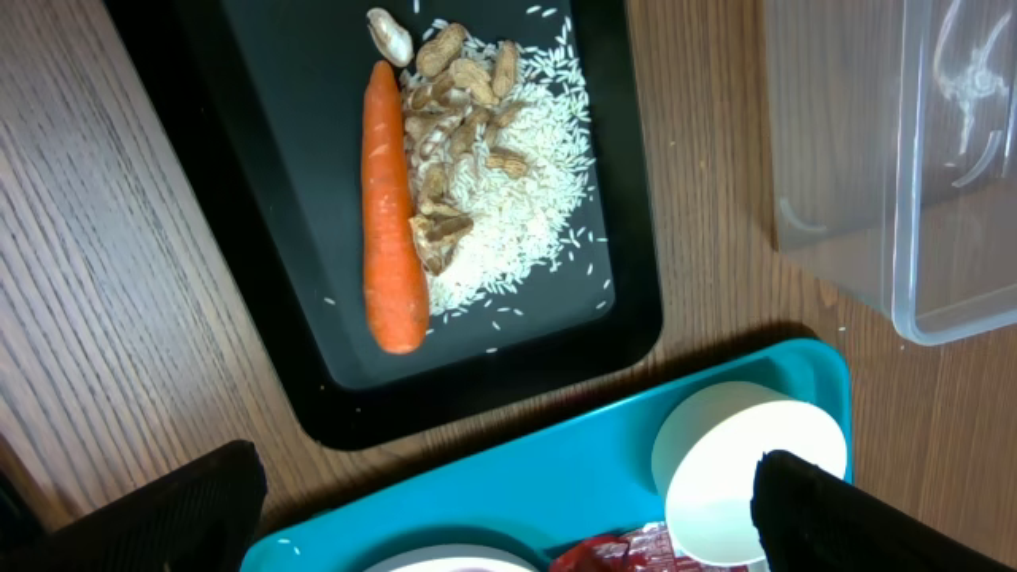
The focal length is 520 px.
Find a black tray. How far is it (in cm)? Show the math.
Location: (251, 64)
Opposite edges: (211, 226), (643, 172)
Span in pixels = √((643 − 211)² + (226 − 172)²) = 435 px
Real span ≈ 19.4 cm
Distance = focal length × real span / span in pixels = 520 × 19.4 / 435 = 23.2 cm
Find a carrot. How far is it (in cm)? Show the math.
Location: (393, 270)
Opposite edges: (372, 71), (402, 352)
Span in pixels = √((402 − 372)² + (352 − 71)²) = 283 px
Real span ≈ 13.0 cm
Distance = focal length × real span / span in pixels = 520 × 13.0 / 283 = 23.9 cm
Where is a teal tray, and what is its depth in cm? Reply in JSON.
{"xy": [552, 490], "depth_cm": 34.1}
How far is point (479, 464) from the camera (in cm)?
32.3
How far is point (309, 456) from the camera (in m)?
0.30
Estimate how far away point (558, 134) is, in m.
0.26
